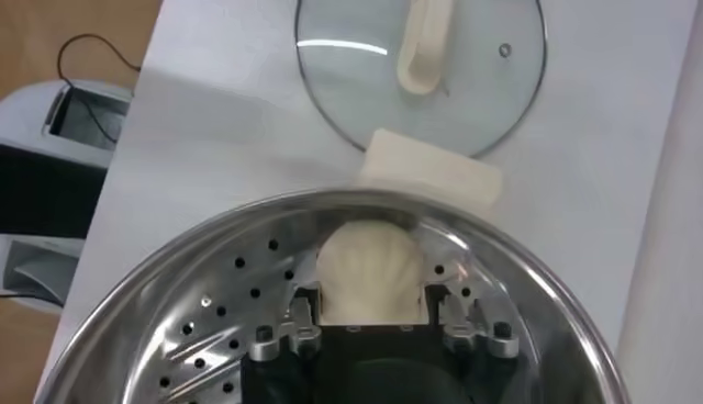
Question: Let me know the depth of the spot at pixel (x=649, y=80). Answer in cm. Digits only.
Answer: 42

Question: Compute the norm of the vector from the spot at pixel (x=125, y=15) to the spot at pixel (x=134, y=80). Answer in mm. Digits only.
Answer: 212

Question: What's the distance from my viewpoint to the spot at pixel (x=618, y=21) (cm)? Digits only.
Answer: 42

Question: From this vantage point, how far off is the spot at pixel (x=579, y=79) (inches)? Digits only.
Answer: 16

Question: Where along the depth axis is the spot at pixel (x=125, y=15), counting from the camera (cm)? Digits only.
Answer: 113

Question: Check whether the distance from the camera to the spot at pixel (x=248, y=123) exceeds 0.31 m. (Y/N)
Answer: Y

